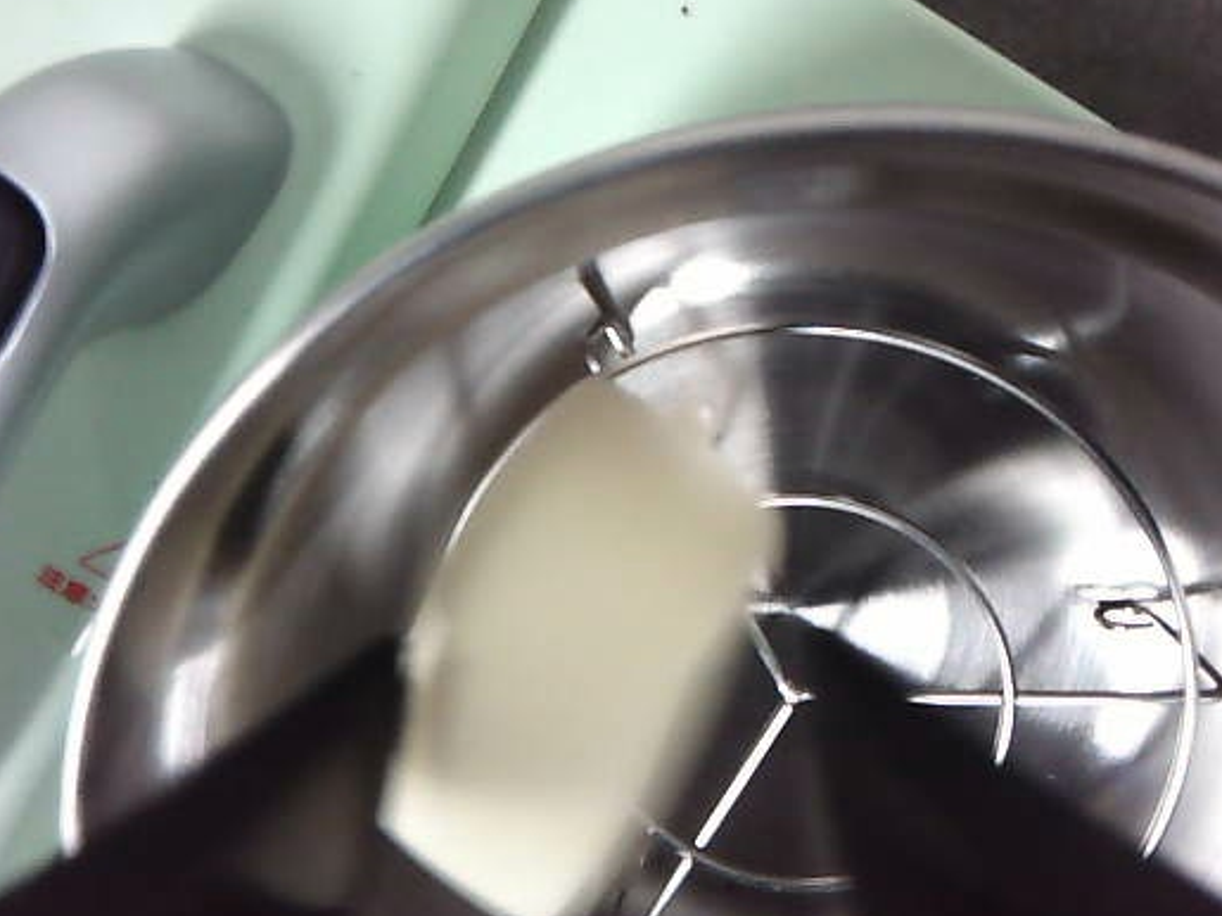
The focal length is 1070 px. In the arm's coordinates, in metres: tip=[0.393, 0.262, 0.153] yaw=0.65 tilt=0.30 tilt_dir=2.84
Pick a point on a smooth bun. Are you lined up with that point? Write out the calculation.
Smooth bun: pixel (573, 658)
Spot straight below the gripper: (611, 671)
Error right in the picture ~ -0.002 m
Error up in the picture ~ 0.005 m
Picture right, in the arm's axes = (cos(yaw), sin(yaw)) = (cos(0.65), sin(0.65)) = (0.796, 0.605)
Picture up, in the arm's axes = (-sin(yaw), cos(yaw)) = (-0.605, 0.796)
Move = error right * picture right + error up * picture up = -0.002 * (0.796, 0.605) + 0.005 * (-0.605, 0.796) = (-0.005, 0.003) m
New position = tip + move = (0.393, 0.262) + (-0.005, 0.003) = (0.388, 0.265) m
Distance to move = sqrt((-0.005)**2 + 0.003**2) = 0.006 m
Lined up (within 0.02 m)? 0.006 < 0.02, so yes
